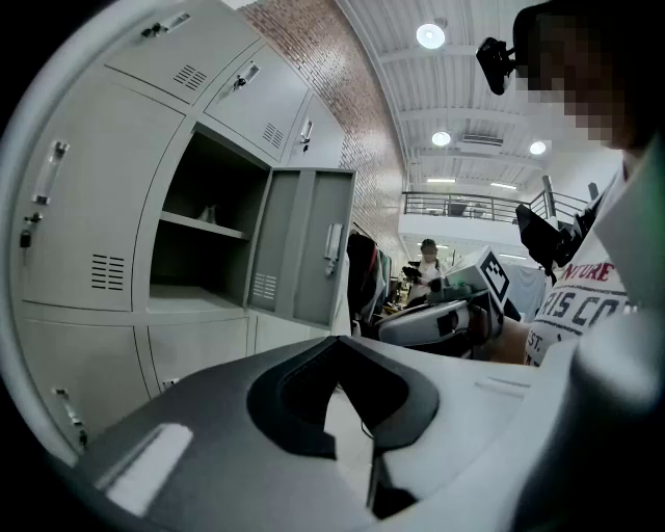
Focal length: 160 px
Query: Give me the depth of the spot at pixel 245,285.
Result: Close to 41 cm.
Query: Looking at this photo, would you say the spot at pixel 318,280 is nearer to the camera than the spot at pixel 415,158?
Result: Yes.
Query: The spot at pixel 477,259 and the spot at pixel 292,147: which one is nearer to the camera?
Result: That's the spot at pixel 477,259.
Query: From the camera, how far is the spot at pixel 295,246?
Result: It's 39 cm away.
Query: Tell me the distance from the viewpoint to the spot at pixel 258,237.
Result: Estimated at 43 cm.
